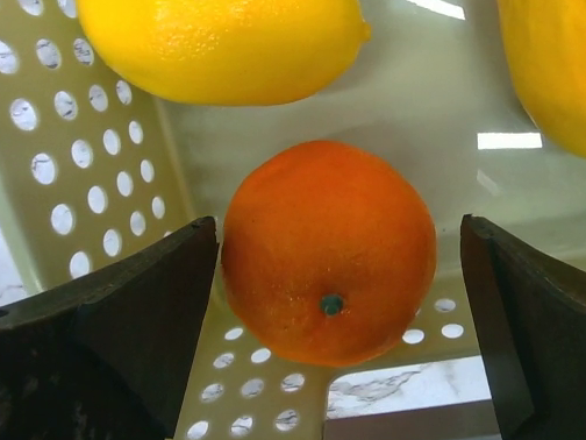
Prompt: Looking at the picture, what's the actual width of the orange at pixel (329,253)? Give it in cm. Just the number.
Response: 6.6

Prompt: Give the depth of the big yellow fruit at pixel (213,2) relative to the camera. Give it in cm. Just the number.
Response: 11.6

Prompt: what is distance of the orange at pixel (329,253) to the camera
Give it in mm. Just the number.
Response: 125

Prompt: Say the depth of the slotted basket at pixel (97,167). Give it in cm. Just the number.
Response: 14.2

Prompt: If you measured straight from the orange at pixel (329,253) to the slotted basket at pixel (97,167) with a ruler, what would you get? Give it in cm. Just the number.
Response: 8.0

